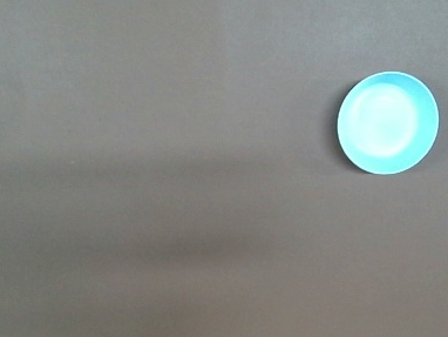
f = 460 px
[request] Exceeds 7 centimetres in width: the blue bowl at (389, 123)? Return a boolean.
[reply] True
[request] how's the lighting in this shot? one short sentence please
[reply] it's a bit dim and uneven, with soft shadows on the surface and a bright, washed-out patch where the light hits strongest.
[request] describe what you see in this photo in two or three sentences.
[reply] a light blue round bowl sits near the right edge of a plain grey-brown surface. the rest of the surface is empty, apart from some faint dark shadowy bands on the left.
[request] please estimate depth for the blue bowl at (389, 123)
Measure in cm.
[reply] 57.6 centimetres.
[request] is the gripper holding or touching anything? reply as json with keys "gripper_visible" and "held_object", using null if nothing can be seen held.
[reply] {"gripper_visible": false, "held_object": null}
